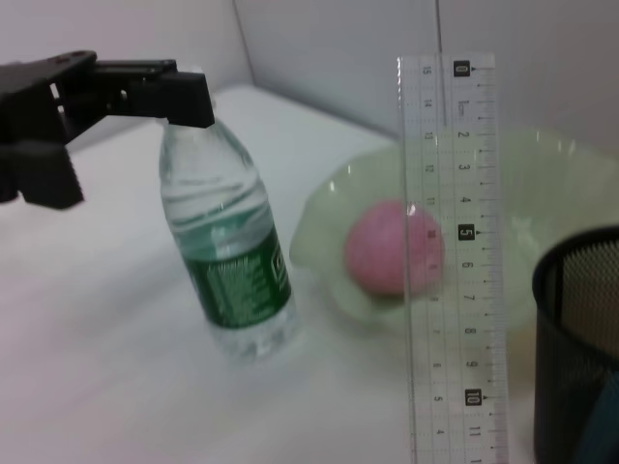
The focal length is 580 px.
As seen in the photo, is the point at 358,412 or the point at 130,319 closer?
the point at 358,412

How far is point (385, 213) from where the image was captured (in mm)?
361

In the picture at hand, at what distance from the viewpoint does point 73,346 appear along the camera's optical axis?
0.42 meters

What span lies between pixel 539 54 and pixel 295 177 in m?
0.24

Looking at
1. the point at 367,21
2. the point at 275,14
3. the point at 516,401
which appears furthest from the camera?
the point at 275,14

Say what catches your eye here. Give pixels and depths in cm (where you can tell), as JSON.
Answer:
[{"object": "ruler", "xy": [450, 261]}, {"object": "bottle", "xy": [232, 261], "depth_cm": 33.5}]

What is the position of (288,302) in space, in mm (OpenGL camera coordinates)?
(-18, -44, -374)

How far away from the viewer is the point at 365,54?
0.60 meters

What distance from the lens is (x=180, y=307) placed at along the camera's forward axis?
1.428ft

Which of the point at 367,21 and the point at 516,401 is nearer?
the point at 516,401

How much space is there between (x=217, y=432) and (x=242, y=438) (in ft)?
0.05

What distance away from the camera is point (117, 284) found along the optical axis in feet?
1.56

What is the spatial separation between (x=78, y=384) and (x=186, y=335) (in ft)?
0.24

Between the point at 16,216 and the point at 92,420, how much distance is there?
336 millimetres

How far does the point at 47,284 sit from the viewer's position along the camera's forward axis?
49.6cm

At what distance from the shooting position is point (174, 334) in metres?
0.41

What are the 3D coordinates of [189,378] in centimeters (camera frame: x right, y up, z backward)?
(-8.1, -9.2, -37.4)

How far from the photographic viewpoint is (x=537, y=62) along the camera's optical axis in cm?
42.4
